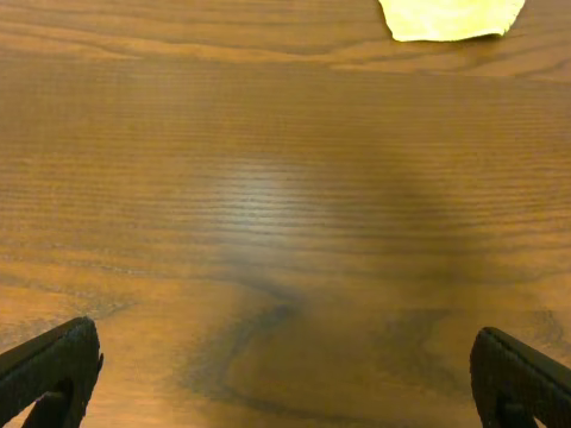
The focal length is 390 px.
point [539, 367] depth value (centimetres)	7.3
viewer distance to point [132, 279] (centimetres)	19.5
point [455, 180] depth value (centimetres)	24.1
